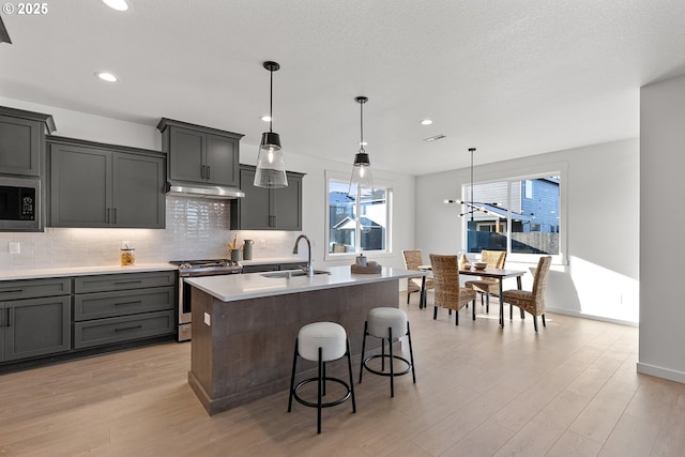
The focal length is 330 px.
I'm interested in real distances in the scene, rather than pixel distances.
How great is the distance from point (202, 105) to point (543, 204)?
5.48 m

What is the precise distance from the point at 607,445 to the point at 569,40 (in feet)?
8.69

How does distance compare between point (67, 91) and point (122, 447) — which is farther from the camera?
point (67, 91)

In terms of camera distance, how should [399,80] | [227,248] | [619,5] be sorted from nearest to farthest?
1. [619,5]
2. [399,80]
3. [227,248]

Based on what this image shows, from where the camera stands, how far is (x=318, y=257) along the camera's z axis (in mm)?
5859

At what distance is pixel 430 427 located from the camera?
7.25 ft

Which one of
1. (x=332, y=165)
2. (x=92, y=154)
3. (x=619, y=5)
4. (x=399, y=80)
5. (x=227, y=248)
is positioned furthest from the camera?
(x=332, y=165)

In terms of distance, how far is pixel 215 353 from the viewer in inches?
94.7

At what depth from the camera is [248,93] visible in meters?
3.21

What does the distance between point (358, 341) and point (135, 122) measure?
12.2ft

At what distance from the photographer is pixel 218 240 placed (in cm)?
477

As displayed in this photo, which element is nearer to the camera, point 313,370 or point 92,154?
point 313,370

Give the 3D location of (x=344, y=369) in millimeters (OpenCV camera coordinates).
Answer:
(15, 1334, 3127)

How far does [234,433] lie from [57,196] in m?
3.05

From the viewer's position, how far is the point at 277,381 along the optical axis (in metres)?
2.70

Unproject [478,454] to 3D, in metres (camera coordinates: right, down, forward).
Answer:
(0.80, 1.33, 1.95)

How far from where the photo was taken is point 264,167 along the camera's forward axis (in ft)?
8.66

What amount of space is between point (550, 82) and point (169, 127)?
158 inches

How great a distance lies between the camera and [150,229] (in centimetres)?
413

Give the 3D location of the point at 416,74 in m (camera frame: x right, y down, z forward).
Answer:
(0.63, -1.30, 2.79)

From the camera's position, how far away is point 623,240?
471cm

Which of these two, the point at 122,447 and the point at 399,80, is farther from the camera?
the point at 399,80

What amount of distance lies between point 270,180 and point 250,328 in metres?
1.18
